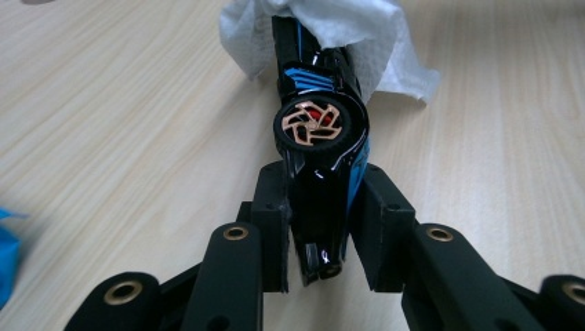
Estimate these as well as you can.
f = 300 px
Query: How much more distant from the viewpoint is the point at <48, 232> than the copper-spoked wheel at <320, 138>?
[A] 12.0 centimeters
[B] 7.0 centimeters
[C] 20.5 centimeters
Result: B
Query: Which is closest to the camera between the point at <197, 218> and the point at <222, 251>?
[A] the point at <197, 218>
[B] the point at <222, 251>
Result: B
Query: Estimate the distance from the camera to the point at <393, 124>.
[A] 7.8 centimeters
[B] 35.7 centimeters
[C] 16.7 centimeters
[D] 76.3 centimeters
Result: C
